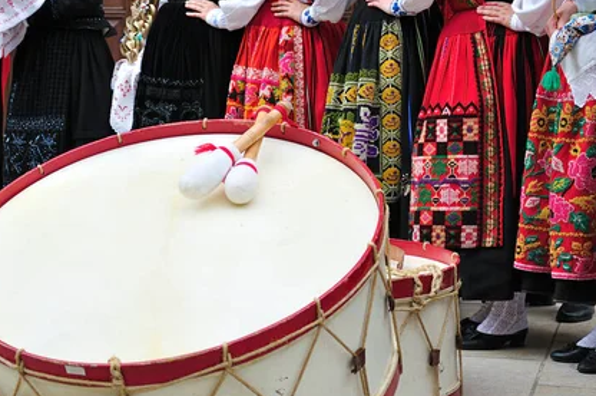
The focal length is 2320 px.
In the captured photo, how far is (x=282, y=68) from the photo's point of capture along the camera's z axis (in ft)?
28.2

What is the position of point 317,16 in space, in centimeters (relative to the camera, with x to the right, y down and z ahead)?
(7, -66, 845)

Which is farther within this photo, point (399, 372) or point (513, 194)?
point (513, 194)

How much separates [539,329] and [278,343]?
4.27 metres

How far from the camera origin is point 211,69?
9.07 meters

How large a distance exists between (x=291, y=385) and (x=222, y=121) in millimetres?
1190

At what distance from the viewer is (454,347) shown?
5916 millimetres

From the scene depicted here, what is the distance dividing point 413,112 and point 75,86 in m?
2.03

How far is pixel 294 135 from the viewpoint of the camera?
5082mm

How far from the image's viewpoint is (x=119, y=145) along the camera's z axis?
524 centimetres

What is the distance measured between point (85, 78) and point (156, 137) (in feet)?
13.6

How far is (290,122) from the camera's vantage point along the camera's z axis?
519 cm

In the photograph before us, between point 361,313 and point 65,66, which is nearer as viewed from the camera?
point 361,313

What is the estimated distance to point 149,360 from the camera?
3.94 m

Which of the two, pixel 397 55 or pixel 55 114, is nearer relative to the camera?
pixel 397 55

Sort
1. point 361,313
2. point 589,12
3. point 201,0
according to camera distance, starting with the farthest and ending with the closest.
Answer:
point 201,0 > point 589,12 > point 361,313

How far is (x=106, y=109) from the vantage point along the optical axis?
30.9 feet

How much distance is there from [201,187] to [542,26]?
2.66 m

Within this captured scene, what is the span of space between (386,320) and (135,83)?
15.4ft

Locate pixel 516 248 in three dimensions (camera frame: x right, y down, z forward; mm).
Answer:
(674, 157, 7170)

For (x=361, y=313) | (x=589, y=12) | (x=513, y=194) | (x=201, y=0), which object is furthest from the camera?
(x=201, y=0)

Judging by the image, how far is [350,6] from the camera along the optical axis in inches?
341

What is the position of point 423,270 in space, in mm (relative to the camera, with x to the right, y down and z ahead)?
(305, 176, 5654)
